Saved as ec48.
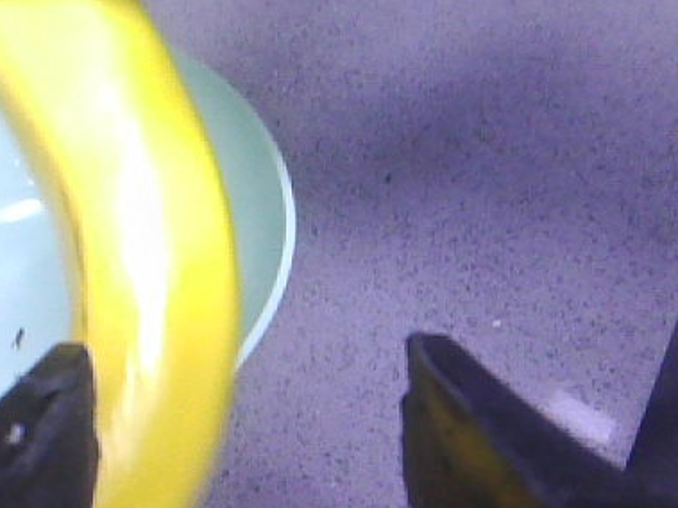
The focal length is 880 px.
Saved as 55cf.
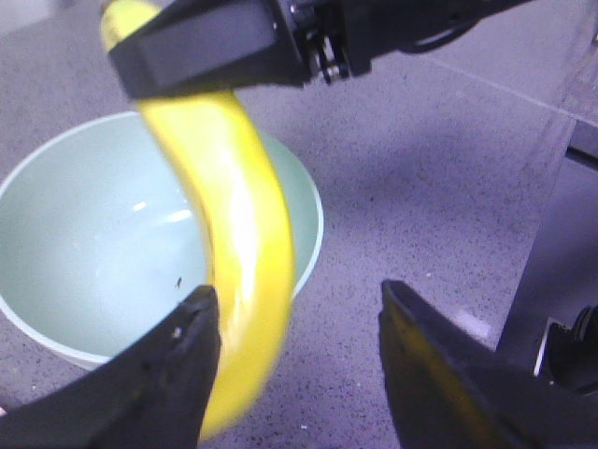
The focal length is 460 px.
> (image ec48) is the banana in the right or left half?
left
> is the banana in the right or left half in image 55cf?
left
